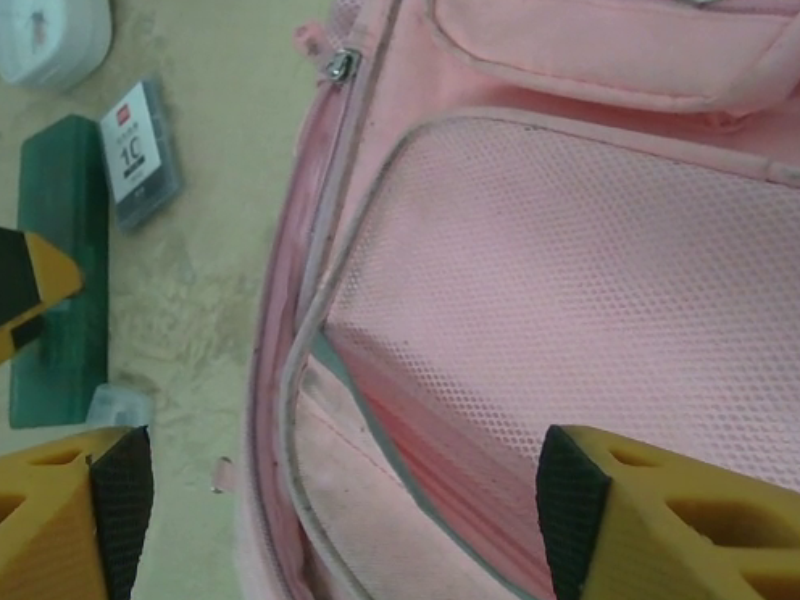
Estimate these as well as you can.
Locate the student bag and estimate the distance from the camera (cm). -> (602, 329), 16.1 cm
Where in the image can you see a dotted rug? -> I can't spot any dotted rug.
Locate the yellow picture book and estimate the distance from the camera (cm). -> This photo doesn't show any yellow picture book.
